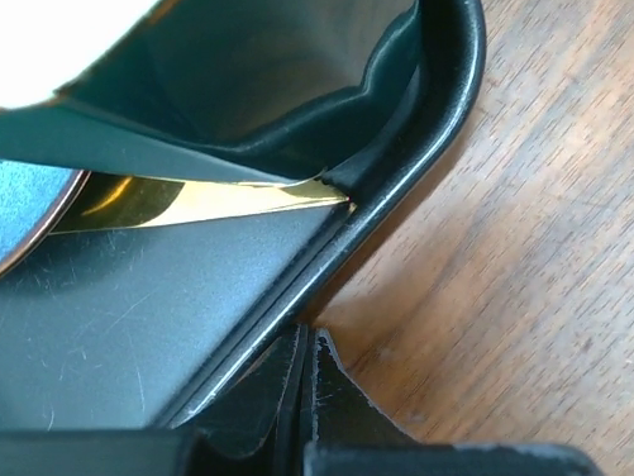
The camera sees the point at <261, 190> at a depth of 15.2 cm.
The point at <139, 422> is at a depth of 16.9 cm.
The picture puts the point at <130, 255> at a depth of 17.0 cm.
